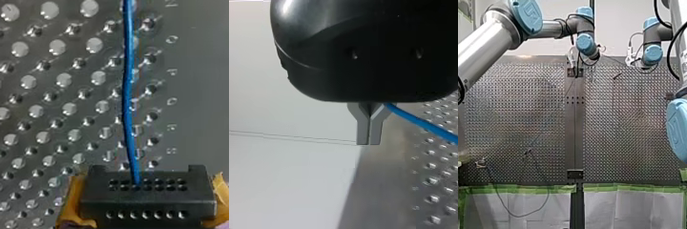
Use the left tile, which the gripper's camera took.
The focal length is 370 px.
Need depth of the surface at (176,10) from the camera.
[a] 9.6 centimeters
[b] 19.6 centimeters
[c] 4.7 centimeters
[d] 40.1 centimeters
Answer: b
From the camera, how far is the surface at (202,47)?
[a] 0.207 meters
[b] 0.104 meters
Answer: a
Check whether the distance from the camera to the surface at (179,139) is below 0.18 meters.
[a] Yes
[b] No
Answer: b
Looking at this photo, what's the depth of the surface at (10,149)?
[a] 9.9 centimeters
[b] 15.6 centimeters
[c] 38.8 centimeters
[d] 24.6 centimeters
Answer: d
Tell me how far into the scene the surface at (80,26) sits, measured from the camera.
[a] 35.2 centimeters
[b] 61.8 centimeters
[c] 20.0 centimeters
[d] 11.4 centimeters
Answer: c
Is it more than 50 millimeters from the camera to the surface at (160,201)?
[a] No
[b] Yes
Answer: b
